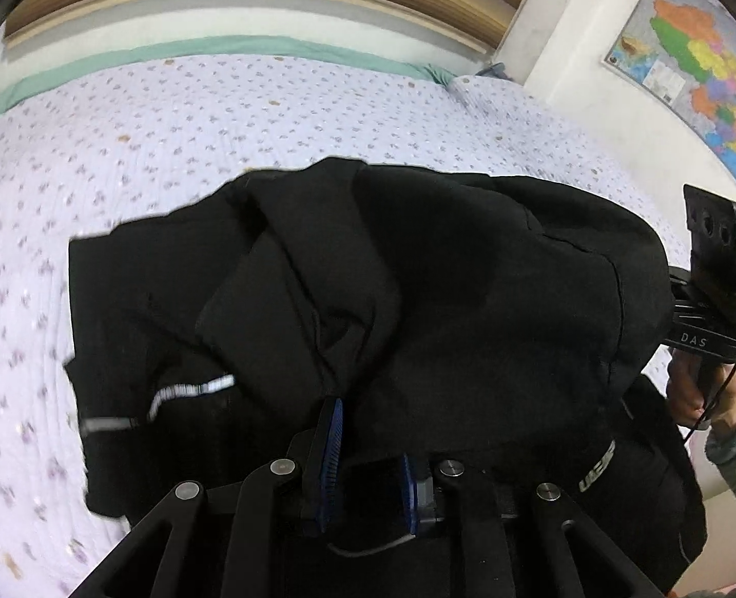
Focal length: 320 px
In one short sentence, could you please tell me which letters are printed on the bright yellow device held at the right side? The device held at the right is black rather than yellow, and it reads "DAS".
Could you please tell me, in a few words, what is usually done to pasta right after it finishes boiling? It is drained
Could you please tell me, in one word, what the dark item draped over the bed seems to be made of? Fabric
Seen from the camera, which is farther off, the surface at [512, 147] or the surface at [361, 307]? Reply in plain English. The surface at [512, 147] is the farther one.
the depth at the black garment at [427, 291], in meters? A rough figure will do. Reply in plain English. Depth: 0.14 meters.
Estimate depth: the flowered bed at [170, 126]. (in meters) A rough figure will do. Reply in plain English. I'd say 0.31 meters.
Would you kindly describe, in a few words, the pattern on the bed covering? Small scattered floral print
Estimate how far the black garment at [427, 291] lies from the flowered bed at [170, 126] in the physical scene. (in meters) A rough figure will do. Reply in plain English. Approximately 0.39 meters.
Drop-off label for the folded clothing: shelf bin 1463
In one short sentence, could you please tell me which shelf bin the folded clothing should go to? The folded clothing should go to shelf bin 1463.
